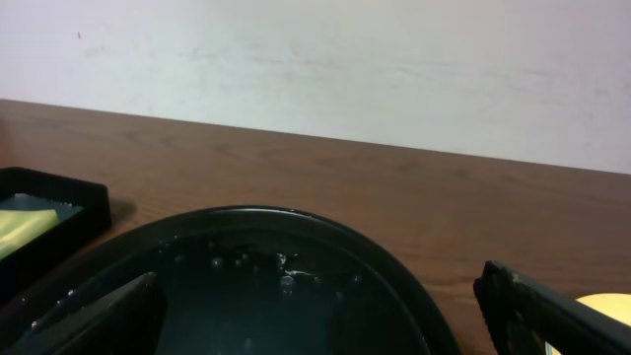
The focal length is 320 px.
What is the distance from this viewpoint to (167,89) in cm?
67.0

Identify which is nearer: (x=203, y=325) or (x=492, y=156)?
(x=203, y=325)

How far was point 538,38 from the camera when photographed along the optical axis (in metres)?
0.487

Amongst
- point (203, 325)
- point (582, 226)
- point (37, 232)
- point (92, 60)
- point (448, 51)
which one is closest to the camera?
point (203, 325)

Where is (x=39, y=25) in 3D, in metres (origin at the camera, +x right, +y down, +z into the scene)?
(-0.576, -0.319, 0.670)

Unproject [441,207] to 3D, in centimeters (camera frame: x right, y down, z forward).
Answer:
(17.8, 4.4, 44.3)

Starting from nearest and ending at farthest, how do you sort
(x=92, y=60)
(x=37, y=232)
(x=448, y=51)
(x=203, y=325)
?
(x=203, y=325) → (x=37, y=232) → (x=448, y=51) → (x=92, y=60)

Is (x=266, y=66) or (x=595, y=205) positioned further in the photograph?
(x=266, y=66)

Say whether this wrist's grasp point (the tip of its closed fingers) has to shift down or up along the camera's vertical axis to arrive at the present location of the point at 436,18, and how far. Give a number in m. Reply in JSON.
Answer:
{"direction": "up", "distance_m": 0.285}

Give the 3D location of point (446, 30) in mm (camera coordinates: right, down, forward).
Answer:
(214, -234, 509)

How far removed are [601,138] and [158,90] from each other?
833 millimetres

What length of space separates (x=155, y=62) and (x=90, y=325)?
2.270 feet

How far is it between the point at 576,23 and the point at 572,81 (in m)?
0.086

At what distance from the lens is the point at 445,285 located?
322mm

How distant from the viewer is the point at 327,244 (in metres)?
0.359

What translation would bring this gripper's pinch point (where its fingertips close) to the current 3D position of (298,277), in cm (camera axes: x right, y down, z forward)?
(-1.4, 6.6, 22.4)

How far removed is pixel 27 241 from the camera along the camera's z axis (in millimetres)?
318

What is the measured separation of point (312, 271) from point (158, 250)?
0.167 meters

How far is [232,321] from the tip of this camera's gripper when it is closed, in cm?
21.2

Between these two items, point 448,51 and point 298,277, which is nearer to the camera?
point 298,277

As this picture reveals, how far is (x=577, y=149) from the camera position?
1.794 ft

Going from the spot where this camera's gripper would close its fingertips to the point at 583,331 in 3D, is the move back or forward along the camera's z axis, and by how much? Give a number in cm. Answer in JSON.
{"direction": "back", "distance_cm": 3.8}

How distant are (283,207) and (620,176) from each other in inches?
22.96

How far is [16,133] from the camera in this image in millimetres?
612

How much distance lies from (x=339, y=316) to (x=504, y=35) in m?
0.490

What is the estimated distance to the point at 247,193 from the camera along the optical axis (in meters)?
0.455

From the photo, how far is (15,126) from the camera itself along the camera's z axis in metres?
0.641
